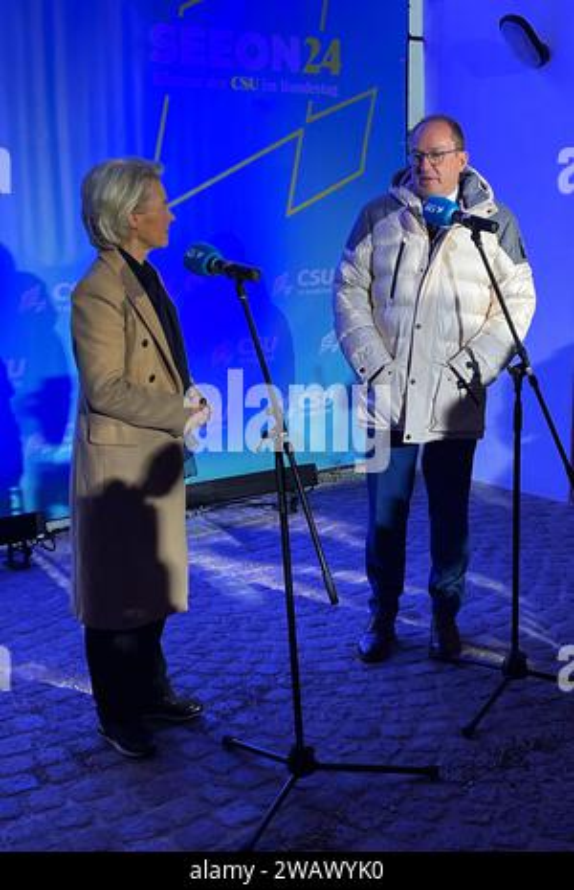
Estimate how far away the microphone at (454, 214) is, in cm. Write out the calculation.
Edge pixels: (422, 215), (498, 223)
Real span across the view ≈ 24.1 cm
Apparent span = √((498 - 422)² + (223 - 215)²) = 76 px
Focal length ≈ 960 px
Distance from the camera = focal length · real span / apparent span = 960 · 24.1 / 76 = 304.4 cm
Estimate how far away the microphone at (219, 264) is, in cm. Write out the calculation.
Edge pixels: (185, 251), (257, 281)
Real span across the view ≈ 22.0 cm
Apparent span = √((257 - 185)² + (281 - 251)²) = 78 px
Distance from the camera = focal length · real span / apparent span = 960 · 22.0 / 78 = 270.8 cm
